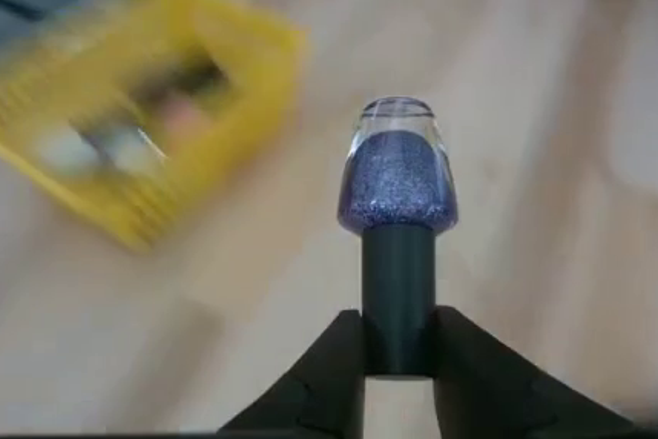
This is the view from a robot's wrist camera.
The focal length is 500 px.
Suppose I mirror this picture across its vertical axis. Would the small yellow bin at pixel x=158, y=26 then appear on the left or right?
right
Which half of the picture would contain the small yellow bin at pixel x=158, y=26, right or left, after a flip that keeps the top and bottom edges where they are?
right
